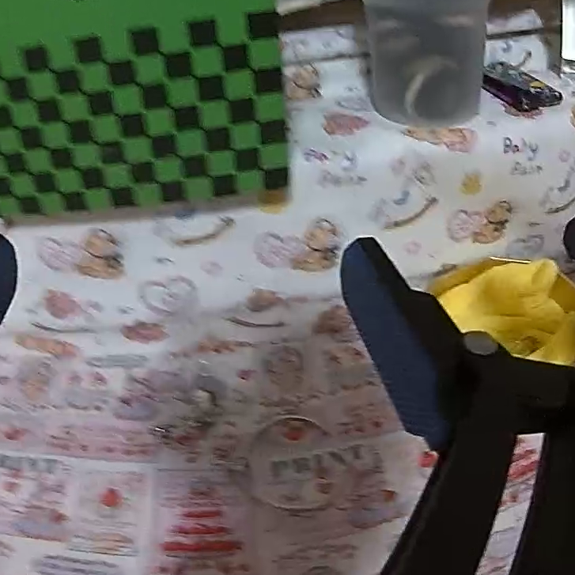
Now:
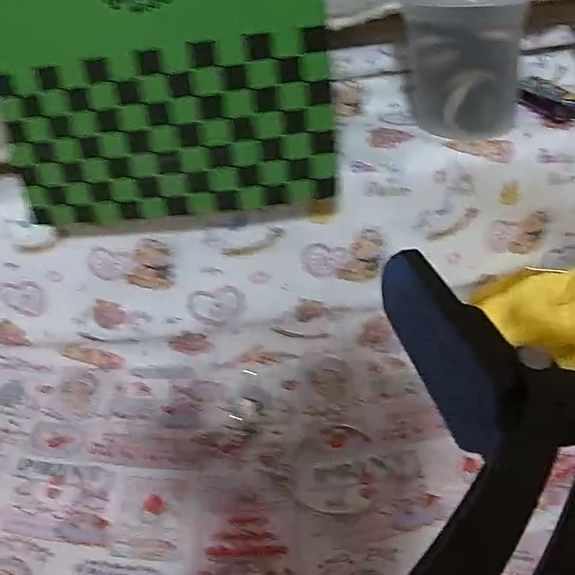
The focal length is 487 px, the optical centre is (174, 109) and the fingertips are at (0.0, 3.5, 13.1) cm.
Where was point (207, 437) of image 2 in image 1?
[162, 429]
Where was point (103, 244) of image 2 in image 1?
[50, 234]
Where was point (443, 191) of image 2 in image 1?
[401, 180]
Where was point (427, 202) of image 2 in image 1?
[384, 191]
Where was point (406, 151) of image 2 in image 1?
[364, 138]
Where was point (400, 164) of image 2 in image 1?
[357, 152]
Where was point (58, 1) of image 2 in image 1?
out of view
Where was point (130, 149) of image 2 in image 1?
[71, 139]
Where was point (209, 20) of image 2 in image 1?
[151, 5]
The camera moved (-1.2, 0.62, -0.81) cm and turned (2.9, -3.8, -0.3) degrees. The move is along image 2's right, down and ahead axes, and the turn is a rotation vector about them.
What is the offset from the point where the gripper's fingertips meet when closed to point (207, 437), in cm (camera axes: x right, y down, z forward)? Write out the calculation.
Same point in image 1: (162, 429)
Lens distortion: too large to triangulate
Depth: about 24.8 cm
Right of the camera: about 2.0 cm
Down from the camera: about 20.0 cm
Offset = (right, down, depth) - fingertips = (2.0, 20.0, 24.8) - (0.0, 3.5, 13.1) = (2.0, 16.5, 11.7) cm
Would closing now pinch that exact spot? no
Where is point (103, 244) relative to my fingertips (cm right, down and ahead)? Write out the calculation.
Same point in image 1: (50, 234)
Lens distortion: too large to triangulate
Depth: about 28.8 cm
Right of the camera: about -4.4 cm
Down from the camera: about 8.3 cm
Offset = (right, down, depth) - fingertips = (-4.4, 8.3, 28.8) - (0.0, 3.5, 13.1) = (-4.4, 4.8, 15.7) cm
Would closing now pinch that exact spot? no
